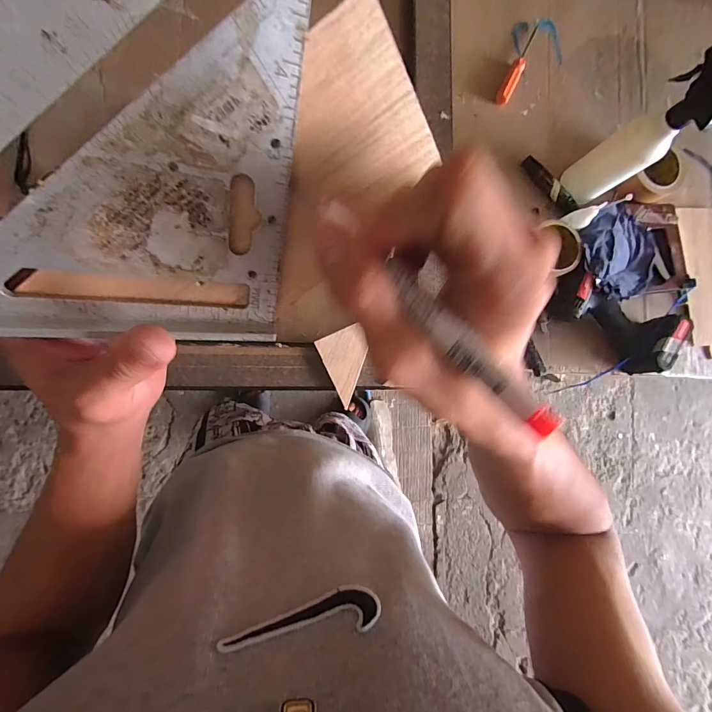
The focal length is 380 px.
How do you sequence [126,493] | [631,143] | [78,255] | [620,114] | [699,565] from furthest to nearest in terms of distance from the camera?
[699,565]
[620,114]
[631,143]
[126,493]
[78,255]

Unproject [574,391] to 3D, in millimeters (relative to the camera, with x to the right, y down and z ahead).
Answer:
(880, 143, 1524)

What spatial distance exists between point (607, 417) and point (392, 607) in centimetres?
167.0

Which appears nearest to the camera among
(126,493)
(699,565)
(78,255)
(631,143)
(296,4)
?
(296,4)

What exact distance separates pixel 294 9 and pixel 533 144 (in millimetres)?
711

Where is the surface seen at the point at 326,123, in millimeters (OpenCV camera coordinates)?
(-11, -88, 143)

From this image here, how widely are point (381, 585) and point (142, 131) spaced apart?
0.24m

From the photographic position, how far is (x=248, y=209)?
0.491 feet

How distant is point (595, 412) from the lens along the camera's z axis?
152.7cm

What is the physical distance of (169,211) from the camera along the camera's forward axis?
0.464 feet

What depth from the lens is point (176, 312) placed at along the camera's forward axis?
16.5 centimetres

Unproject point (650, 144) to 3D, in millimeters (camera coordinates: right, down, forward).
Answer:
(407, -292, 521)

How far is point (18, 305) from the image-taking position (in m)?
0.14

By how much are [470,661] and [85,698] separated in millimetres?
167

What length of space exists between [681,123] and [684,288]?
0.925ft

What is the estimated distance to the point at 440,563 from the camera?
1.39 m

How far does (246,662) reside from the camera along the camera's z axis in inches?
6.67

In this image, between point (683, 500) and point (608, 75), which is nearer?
point (608, 75)

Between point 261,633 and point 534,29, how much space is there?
0.97 meters

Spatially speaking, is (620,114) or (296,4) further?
(620,114)

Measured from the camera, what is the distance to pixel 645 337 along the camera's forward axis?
63.5 centimetres

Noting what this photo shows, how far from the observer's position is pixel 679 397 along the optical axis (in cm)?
159.3
